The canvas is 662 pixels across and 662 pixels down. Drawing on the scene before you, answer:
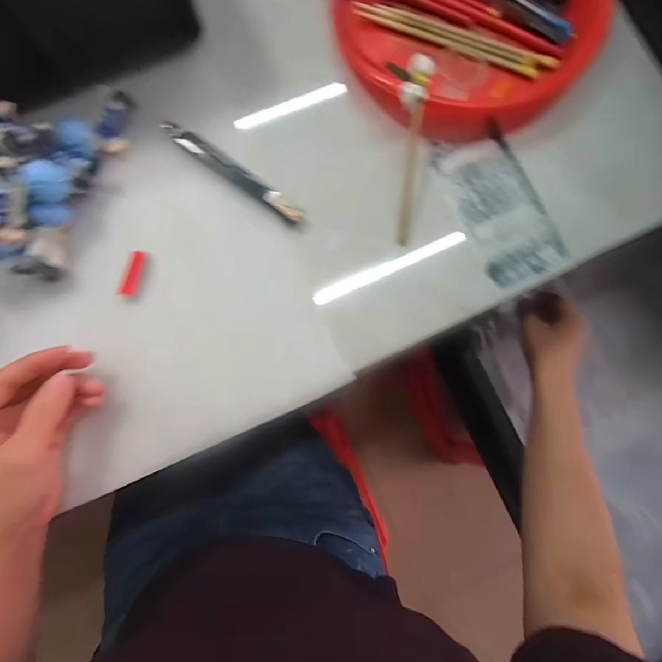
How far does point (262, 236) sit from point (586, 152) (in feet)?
1.028

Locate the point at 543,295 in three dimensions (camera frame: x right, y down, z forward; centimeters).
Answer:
(26.1, -4.4, 44.0)

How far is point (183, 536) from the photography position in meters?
0.398

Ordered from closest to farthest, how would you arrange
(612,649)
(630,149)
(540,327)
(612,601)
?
(612,649), (612,601), (630,149), (540,327)

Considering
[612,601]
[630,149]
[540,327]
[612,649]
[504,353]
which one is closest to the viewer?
[612,649]

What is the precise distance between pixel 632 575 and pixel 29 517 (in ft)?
2.328

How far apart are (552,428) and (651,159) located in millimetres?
270

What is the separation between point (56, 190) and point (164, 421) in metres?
0.187

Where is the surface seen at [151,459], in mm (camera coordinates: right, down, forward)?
(-134, 96, 269)

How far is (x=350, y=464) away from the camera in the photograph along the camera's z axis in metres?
0.843

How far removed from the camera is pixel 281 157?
1.055 feet

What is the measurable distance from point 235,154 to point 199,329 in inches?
6.08

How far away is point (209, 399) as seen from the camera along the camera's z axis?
28.3 cm

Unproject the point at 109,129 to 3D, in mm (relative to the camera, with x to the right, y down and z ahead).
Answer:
(-181, -165, 294)

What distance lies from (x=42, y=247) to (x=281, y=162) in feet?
0.654

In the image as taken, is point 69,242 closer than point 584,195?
Yes

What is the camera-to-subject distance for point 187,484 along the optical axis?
437mm

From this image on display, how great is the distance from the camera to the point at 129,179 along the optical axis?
0.301 meters

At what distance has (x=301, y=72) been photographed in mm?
327

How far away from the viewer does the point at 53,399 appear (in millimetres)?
234

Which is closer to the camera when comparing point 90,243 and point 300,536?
point 90,243

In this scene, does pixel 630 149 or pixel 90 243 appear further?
pixel 630 149

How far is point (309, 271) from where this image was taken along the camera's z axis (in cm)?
30.3
